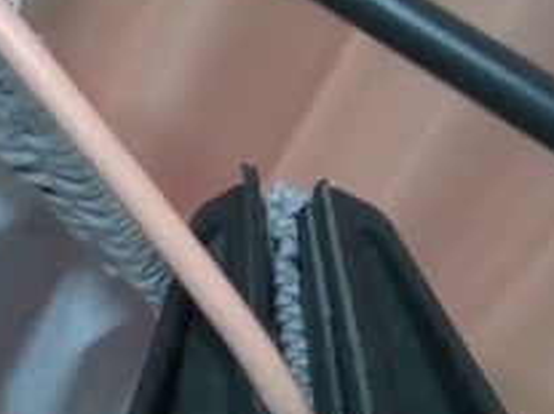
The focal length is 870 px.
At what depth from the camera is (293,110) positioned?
610mm

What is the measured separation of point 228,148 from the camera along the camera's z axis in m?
0.640

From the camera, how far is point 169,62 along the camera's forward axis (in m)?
0.627

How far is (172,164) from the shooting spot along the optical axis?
0.662 metres

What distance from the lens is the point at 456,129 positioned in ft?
1.898

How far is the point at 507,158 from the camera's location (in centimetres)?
57.4

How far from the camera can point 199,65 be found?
2.036 feet

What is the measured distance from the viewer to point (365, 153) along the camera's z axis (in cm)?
60.4

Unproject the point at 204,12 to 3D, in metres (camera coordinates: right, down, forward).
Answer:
(-0.049, -0.134, 0.605)

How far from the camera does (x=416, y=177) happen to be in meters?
0.600

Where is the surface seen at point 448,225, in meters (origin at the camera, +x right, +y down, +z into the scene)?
(0.117, 0.014, 0.602)
